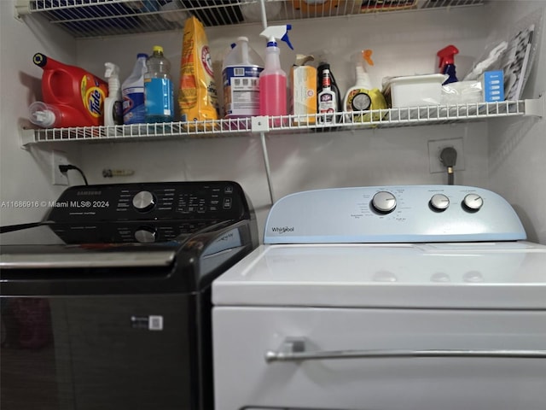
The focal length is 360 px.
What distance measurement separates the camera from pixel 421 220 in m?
1.03

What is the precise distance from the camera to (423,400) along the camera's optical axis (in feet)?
1.93

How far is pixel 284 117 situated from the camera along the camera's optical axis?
1.07m

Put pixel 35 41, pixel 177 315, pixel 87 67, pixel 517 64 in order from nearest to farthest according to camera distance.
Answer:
pixel 177 315, pixel 517 64, pixel 35 41, pixel 87 67

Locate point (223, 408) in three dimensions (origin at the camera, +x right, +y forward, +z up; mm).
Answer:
(-83, 606, -340)

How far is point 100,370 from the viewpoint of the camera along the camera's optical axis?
62cm

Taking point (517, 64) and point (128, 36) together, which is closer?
point (517, 64)

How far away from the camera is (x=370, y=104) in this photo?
44.9 inches

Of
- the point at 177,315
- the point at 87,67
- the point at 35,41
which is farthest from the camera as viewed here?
the point at 87,67

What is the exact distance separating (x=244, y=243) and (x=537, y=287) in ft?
2.17

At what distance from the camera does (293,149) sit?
136 centimetres

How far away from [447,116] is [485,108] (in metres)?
0.10

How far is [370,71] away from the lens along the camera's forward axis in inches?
51.9

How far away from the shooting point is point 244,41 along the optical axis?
1.19m

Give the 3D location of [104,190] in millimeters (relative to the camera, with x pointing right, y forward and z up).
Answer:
(-554, 1194, 46)

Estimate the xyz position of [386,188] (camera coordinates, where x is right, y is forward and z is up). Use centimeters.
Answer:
(34, 108, 5)

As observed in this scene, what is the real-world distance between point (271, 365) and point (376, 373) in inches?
6.7

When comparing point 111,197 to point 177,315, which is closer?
point 177,315

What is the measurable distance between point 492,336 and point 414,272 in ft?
0.50

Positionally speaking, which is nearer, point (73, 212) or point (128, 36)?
point (73, 212)

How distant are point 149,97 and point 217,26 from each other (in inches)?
17.8

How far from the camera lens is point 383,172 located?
1322 millimetres

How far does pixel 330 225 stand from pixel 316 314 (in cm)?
49
